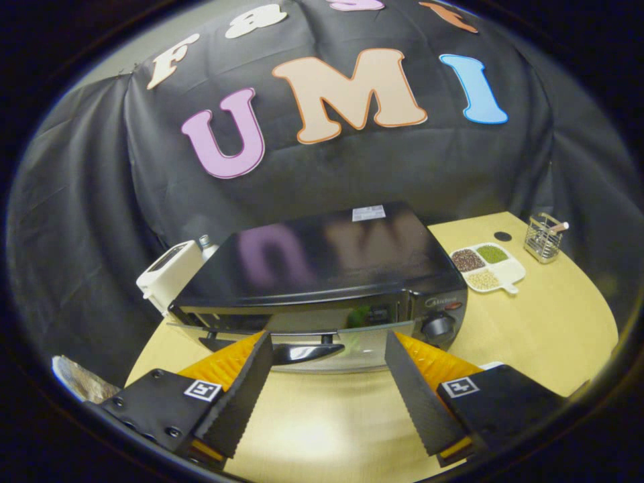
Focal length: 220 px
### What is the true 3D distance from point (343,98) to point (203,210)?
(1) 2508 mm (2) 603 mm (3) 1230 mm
2

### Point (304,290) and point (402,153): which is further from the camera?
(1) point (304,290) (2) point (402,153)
2

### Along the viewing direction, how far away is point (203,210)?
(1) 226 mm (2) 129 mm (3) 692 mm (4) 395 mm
3

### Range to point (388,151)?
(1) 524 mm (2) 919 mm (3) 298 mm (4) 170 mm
1

